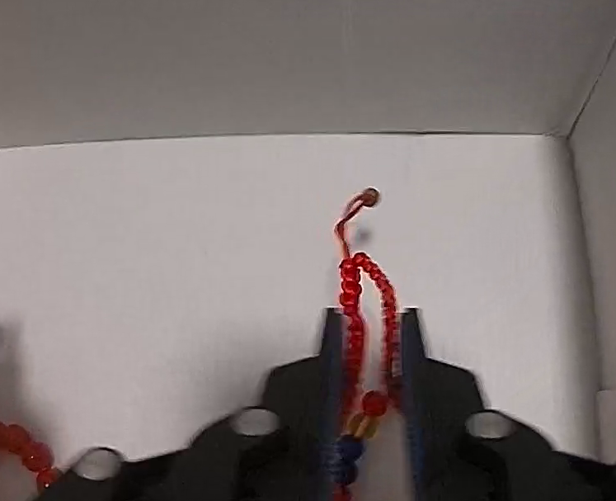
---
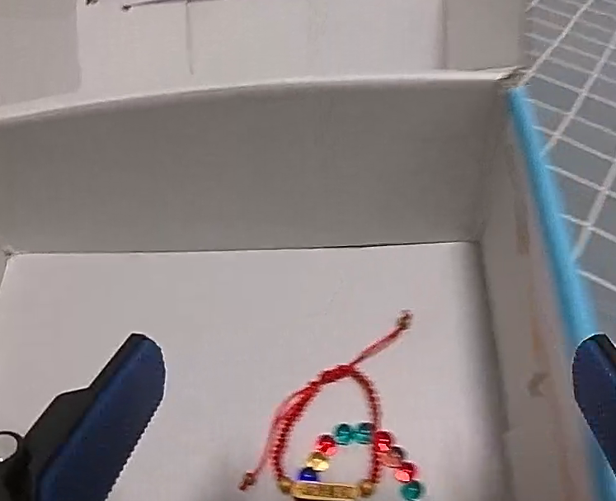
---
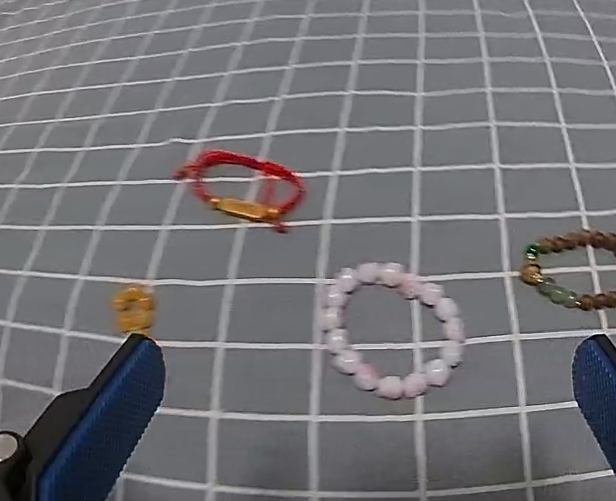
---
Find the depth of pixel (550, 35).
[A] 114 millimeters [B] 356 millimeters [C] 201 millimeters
B

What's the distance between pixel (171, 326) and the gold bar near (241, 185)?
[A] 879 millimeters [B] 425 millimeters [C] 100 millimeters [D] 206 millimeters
C

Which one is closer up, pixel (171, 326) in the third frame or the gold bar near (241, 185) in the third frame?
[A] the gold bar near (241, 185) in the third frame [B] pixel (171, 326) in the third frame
B

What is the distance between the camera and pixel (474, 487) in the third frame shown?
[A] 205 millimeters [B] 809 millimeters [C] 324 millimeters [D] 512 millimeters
A

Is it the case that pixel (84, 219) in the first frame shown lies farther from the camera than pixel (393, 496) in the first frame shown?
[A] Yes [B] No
A

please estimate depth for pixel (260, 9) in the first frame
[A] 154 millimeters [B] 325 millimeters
A

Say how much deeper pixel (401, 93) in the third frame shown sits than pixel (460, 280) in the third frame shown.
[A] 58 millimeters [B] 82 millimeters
B

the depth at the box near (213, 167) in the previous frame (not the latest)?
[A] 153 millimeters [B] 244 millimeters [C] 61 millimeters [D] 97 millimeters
B

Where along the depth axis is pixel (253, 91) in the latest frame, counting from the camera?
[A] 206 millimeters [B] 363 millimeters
B

